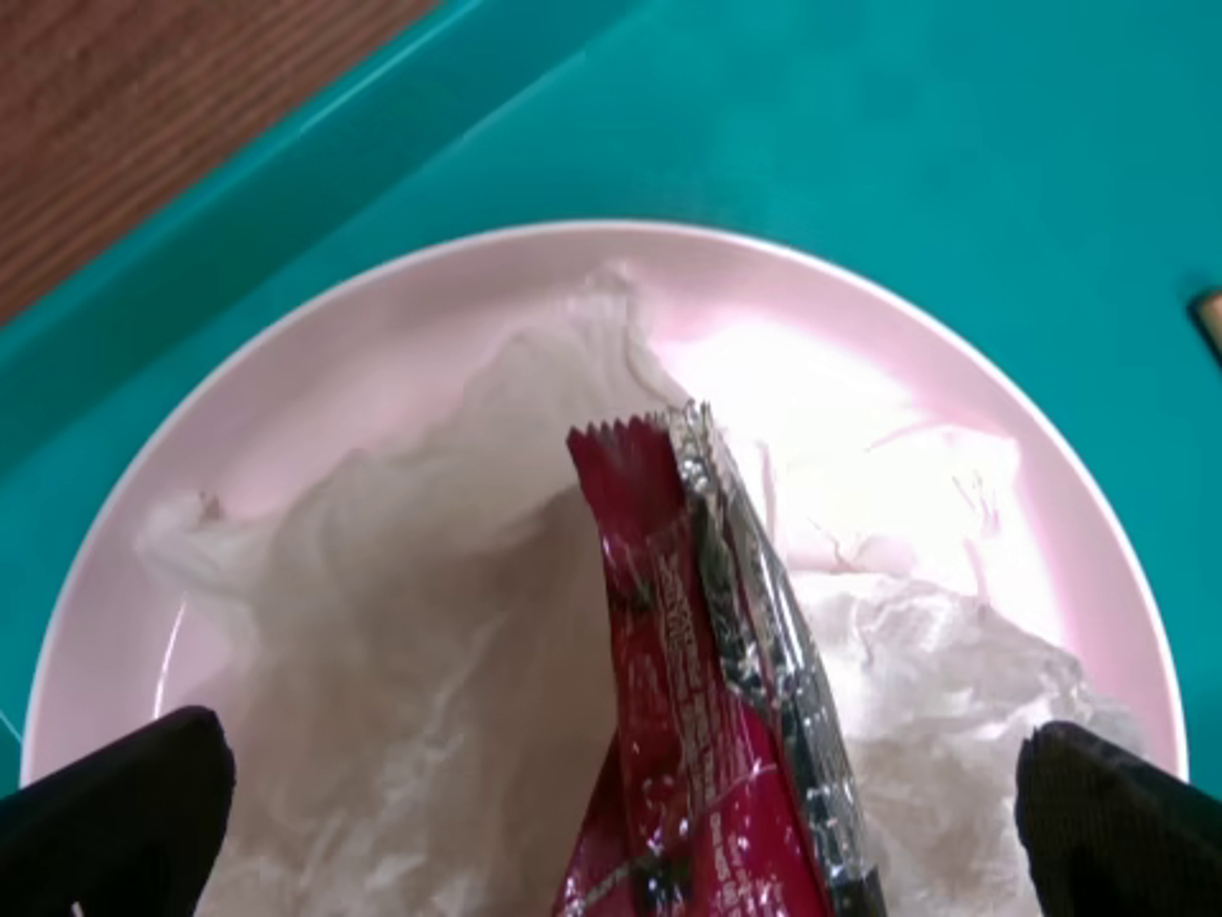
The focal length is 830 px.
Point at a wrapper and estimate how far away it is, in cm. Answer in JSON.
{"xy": [737, 775], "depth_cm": 9.9}
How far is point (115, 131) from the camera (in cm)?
15.2
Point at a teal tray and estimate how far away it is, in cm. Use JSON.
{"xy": [1052, 161], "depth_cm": 15.4}
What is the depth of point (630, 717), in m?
0.099
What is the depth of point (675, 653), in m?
0.098
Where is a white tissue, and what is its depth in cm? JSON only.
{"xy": [403, 597], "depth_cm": 13.8}
